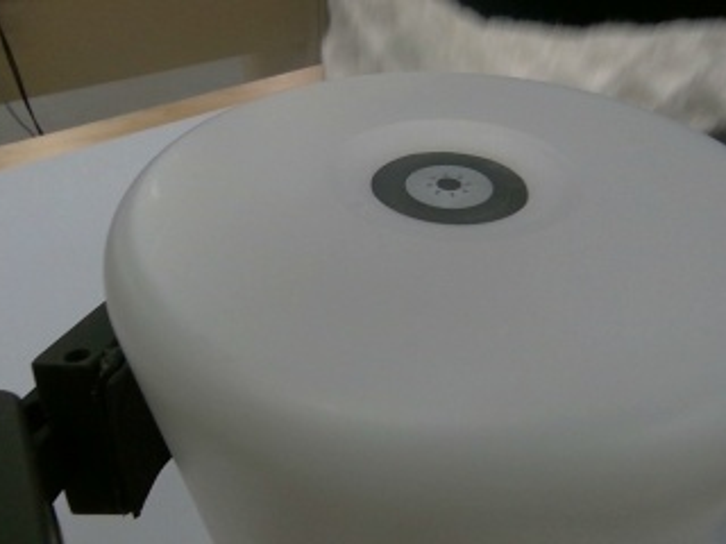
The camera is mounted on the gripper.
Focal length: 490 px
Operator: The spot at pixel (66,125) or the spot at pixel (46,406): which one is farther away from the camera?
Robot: Out of the spot at pixel (66,125) and the spot at pixel (46,406), the one further from the camera is the spot at pixel (66,125).
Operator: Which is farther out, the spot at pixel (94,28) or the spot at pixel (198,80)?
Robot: Between the spot at pixel (94,28) and the spot at pixel (198,80), the one lying at greater depth is the spot at pixel (198,80).
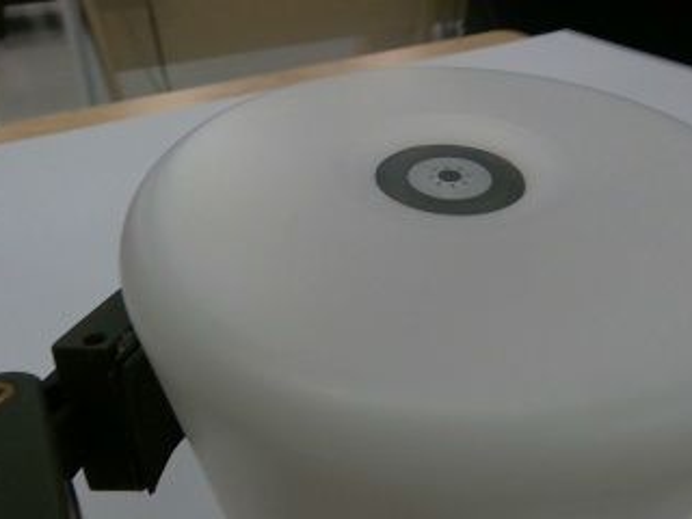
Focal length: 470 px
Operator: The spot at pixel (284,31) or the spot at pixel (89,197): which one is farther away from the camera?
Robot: Out of the spot at pixel (284,31) and the spot at pixel (89,197), the one further from the camera is the spot at pixel (284,31).
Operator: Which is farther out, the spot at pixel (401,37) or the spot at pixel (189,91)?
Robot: Between the spot at pixel (401,37) and the spot at pixel (189,91), the one lying at greater depth is the spot at pixel (401,37).
